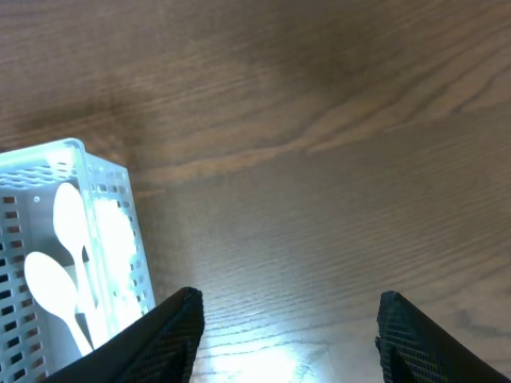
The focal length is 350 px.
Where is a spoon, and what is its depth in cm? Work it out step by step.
Location: (49, 281)
Opposite edges: (49, 312), (76, 290)
Span in the image = √((76 − 49)² + (312 − 290)²) = 35 px
True span ≈ 3.0 cm
Distance = focal length × true span ÷ span in the image = 350 × 3.0 ÷ 35 = 30.0 cm
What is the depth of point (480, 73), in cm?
33.1
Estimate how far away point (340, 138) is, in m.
0.33
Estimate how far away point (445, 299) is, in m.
0.32
